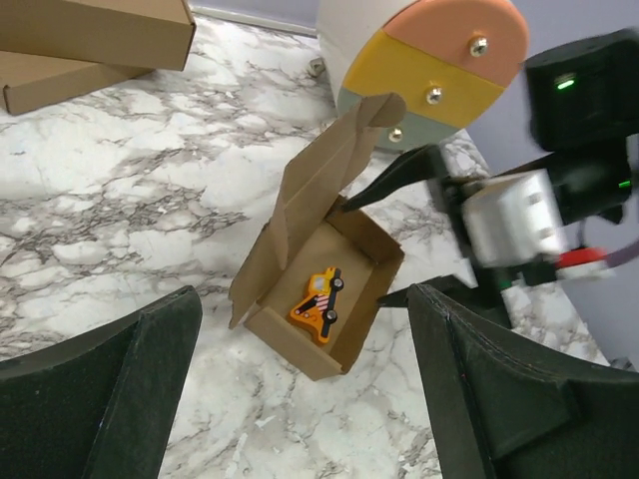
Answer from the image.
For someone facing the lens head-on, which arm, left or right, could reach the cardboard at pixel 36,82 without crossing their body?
Right
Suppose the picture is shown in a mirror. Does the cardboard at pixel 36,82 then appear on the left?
No
